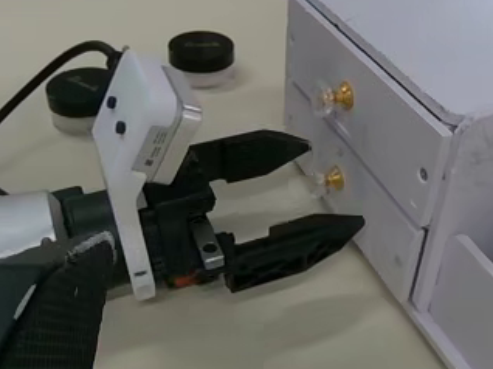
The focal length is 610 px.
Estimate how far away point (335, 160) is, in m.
0.330
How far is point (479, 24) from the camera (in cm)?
29.1
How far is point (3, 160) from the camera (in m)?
0.395
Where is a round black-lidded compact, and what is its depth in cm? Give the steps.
Position in the image: (199, 53)
Edge pixels: (169, 59), (234, 59)
Span in pixels = 234 - 169 = 65 px
Physical span ~ 5.0 cm
Distance from the camera = focal length * physical span / span in pixels = 610 * 5.0 / 65 = 46.9 cm
